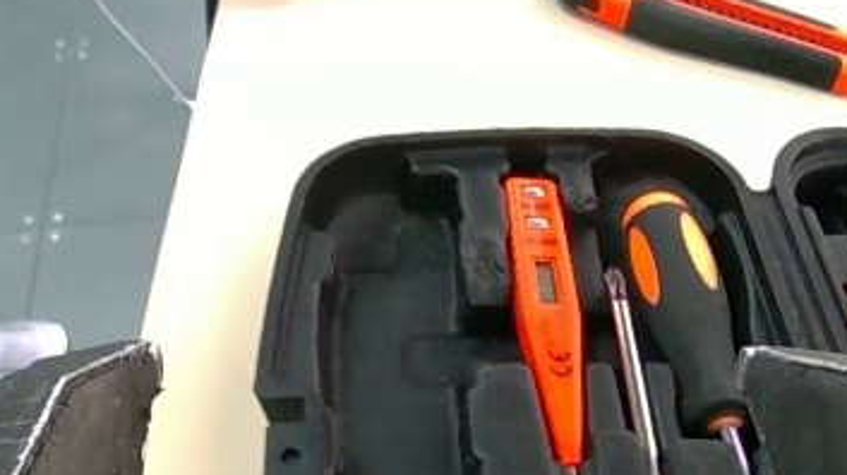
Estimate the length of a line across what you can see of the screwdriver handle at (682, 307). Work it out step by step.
Physical span ≈ 2.3 cm
Edge pixels: (642, 317), (726, 297)
Apparent span = √((726 - 642)² + (317 - 297)²) = 86 px
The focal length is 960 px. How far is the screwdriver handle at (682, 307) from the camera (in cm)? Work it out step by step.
Depth = focal length · physical span / apparent span = 960 · 2.3 / 86 = 25.7 cm
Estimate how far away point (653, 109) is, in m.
0.359
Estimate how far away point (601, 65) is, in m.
0.377
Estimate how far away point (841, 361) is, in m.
0.085
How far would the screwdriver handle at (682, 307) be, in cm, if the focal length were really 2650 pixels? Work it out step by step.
Depth = focal length · physical span / apparent span = 2650 · 2.3 / 86 = 70.9 cm
